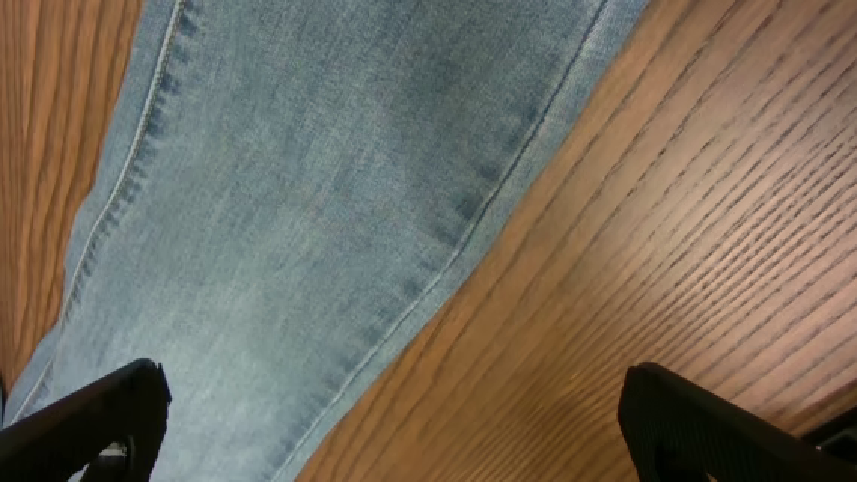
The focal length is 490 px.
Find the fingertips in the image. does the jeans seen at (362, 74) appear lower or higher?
higher

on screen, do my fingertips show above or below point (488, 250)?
below

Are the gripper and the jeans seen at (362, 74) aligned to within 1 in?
no

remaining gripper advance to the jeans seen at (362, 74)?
11.1 cm

